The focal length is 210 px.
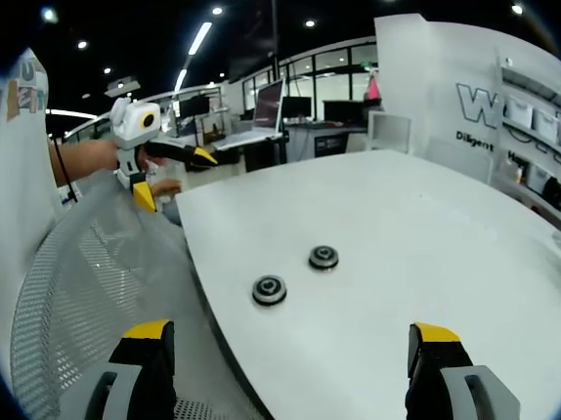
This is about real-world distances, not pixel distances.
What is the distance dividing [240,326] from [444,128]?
8.508ft

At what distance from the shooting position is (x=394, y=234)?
0.348 metres

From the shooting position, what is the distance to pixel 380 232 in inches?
14.09

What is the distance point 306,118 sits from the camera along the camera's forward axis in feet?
8.522

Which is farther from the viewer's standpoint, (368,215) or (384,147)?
(384,147)

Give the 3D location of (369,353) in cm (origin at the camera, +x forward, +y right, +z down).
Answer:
(16.4, 9.2, 14.9)

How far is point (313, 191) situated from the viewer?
21.08 inches

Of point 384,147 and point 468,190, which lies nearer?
point 468,190

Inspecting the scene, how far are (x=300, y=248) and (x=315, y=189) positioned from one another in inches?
10.04

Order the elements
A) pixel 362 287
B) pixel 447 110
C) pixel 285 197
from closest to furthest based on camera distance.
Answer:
pixel 362 287 → pixel 285 197 → pixel 447 110

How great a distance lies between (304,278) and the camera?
273 mm

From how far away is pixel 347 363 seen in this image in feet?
0.518

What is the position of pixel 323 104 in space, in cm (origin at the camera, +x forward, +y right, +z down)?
(311.4, 70.6, -179.9)

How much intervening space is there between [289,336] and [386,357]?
11.0 centimetres

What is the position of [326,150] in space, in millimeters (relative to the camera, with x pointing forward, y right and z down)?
(2148, 496, -647)

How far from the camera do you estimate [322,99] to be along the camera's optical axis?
3.523 metres

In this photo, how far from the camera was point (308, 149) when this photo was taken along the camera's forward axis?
210.4cm

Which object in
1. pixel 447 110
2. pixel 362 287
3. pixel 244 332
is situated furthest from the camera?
pixel 447 110

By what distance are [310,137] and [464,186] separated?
1.630 meters

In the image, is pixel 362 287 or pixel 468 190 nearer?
pixel 362 287

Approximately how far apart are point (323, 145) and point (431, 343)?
86.84 inches

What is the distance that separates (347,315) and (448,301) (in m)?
0.156

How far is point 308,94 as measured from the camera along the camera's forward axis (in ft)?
12.093
